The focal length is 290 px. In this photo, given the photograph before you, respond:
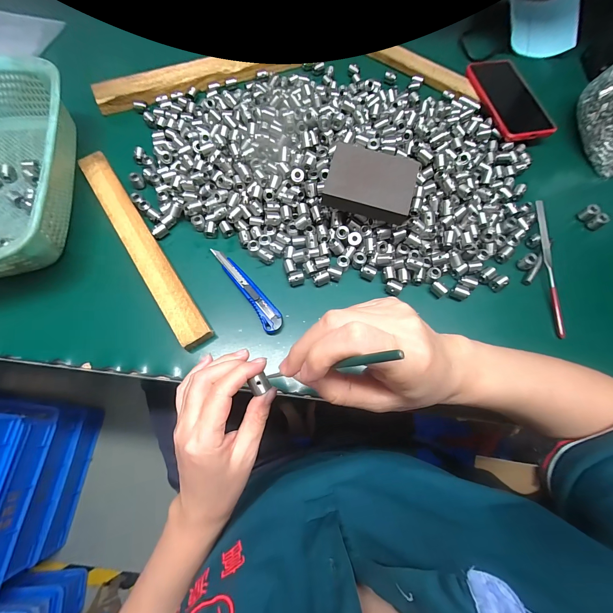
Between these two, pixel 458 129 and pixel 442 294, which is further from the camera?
pixel 458 129

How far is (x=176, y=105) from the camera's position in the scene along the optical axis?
0.449m

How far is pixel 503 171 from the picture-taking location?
41.6 cm

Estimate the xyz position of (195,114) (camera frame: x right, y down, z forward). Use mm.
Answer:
(-169, -291, 443)

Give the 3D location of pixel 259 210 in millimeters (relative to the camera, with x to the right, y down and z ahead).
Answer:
(-60, -124, 375)

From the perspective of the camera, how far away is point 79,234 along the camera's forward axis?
1.242 ft

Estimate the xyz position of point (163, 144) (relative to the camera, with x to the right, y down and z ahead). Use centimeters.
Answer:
(-20.6, -23.4, 42.1)

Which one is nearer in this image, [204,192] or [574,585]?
[574,585]

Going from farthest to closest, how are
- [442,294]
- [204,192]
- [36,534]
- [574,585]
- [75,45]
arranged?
[36,534]
[75,45]
[204,192]
[442,294]
[574,585]

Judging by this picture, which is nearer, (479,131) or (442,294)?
(442,294)

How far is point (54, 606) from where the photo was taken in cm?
73.7

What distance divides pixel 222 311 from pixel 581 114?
23.20 inches

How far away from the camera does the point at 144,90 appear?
447 mm

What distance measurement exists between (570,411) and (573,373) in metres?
0.032

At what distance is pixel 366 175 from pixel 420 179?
89 mm

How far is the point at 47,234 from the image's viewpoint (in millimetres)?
335

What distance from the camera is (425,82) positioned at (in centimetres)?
48.0

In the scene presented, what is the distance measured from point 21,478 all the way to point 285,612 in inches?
35.38

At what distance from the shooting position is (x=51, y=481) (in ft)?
2.660

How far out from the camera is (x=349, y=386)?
0.564 ft

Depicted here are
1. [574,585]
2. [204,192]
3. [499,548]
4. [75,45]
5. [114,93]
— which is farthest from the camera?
[75,45]

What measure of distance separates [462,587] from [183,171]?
1.579ft

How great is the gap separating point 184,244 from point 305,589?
36.2 centimetres
